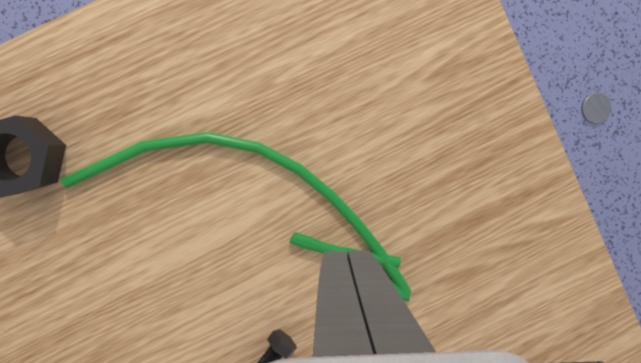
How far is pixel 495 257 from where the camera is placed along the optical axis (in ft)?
0.870

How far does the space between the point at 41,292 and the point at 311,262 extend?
15.8 cm

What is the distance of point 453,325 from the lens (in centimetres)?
26.5

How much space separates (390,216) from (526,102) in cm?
11.0

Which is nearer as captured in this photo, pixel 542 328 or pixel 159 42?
pixel 159 42

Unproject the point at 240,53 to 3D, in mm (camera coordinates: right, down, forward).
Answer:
(-47, -75, 227)

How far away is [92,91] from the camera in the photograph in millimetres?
215

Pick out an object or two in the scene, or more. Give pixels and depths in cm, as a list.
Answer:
- coin (596, 107): 26.7 cm
- bolt (277, 349): 23.1 cm

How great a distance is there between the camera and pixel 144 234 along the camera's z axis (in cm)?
22.7

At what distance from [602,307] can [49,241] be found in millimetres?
345

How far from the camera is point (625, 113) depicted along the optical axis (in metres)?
0.273

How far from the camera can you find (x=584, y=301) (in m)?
0.278

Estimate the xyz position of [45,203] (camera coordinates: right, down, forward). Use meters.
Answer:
(-0.157, 0.012, 0.216)

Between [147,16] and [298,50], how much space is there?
89 millimetres

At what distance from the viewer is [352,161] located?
0.244 meters

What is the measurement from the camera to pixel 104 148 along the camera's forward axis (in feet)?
0.718
